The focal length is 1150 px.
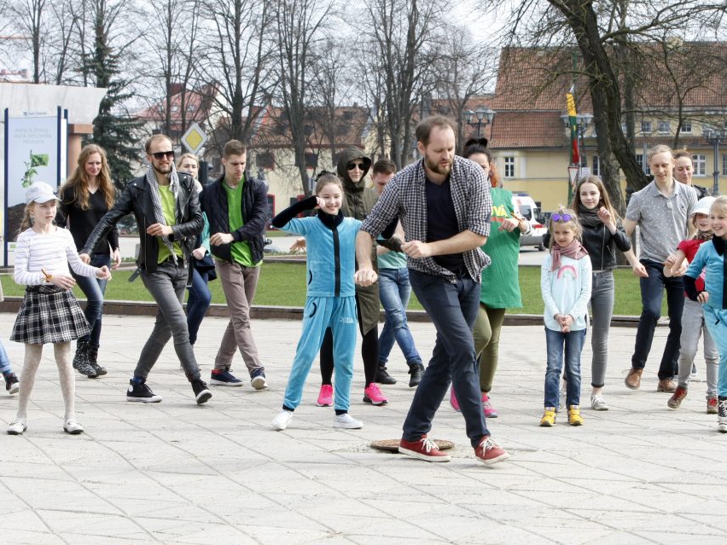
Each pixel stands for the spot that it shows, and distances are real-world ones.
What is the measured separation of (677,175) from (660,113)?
20.3 m

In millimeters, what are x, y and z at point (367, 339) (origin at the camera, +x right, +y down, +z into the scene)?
(27, 476, 8203)

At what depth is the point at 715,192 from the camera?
209 ft

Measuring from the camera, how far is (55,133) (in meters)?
26.8

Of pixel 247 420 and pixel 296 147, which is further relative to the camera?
pixel 296 147

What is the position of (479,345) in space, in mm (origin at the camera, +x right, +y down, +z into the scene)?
(752, 474, 7397)

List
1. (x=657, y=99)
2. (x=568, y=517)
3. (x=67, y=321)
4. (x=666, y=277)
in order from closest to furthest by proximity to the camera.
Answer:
(x=568, y=517) → (x=67, y=321) → (x=666, y=277) → (x=657, y=99)

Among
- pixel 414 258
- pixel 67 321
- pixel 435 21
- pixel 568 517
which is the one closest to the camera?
pixel 568 517

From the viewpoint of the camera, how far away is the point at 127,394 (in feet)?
27.9

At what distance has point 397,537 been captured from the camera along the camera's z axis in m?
4.60

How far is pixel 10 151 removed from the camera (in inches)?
1053

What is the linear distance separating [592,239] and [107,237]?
170 inches

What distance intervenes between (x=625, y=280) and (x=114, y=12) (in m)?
39.9

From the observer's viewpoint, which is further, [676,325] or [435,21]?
[435,21]

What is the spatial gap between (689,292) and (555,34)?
18879 millimetres

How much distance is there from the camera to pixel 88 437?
22.8 feet

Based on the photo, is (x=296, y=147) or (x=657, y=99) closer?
(x=657, y=99)

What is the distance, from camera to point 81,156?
32.4ft

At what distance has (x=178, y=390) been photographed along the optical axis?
9.00 m

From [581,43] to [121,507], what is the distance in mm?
21426

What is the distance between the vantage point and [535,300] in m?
17.6

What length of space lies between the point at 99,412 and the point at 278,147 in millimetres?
49464

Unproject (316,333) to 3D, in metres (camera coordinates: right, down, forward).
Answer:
(-0.30, 0.39, 7.31)
